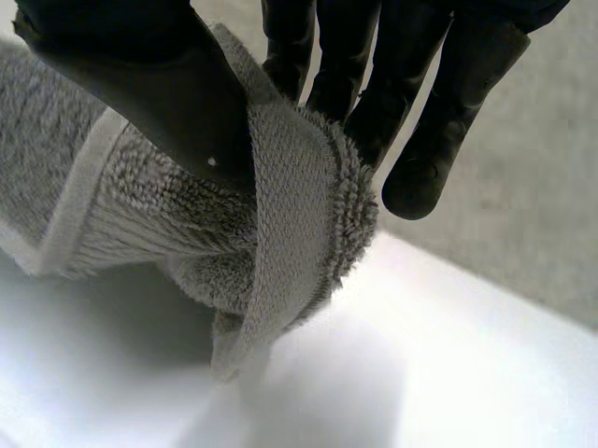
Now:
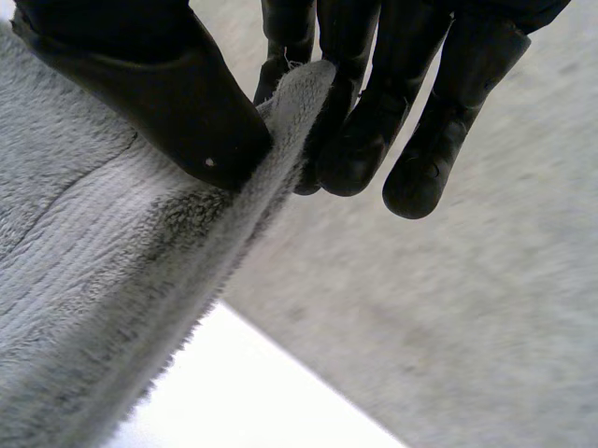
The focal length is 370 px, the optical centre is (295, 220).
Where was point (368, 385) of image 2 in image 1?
[443, 230]
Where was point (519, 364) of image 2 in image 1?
out of view
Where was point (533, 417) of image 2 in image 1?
out of view
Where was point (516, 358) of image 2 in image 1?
out of view
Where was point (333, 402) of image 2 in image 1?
[409, 251]
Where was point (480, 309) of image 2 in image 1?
[564, 122]
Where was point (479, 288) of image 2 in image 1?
[562, 100]
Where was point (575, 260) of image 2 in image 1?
out of view
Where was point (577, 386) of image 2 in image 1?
out of view
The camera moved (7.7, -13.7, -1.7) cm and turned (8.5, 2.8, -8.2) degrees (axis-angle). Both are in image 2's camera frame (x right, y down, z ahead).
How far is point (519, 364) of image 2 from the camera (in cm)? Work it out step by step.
Same point in image 1: out of view, so can't triangulate
Depth by eye ≈ 52.0 cm
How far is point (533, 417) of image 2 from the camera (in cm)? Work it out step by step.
Same point in image 1: out of view, so can't triangulate
Depth by eye ≈ 51.4 cm
